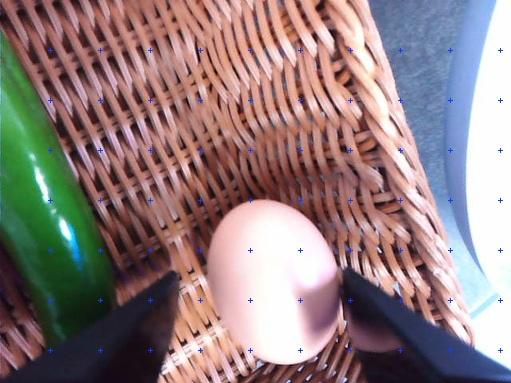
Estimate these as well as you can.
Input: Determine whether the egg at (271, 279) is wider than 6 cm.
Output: No.
